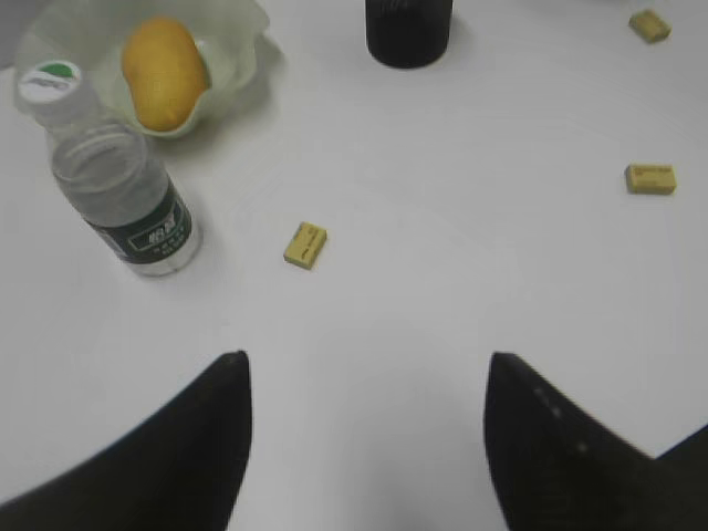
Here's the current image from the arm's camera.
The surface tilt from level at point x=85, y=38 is 63 deg.
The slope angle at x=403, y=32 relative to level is 90 deg.
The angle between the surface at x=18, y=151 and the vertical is 90 deg.
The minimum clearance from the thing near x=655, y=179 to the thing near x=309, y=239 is 23 cm.
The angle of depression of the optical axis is 62 deg.
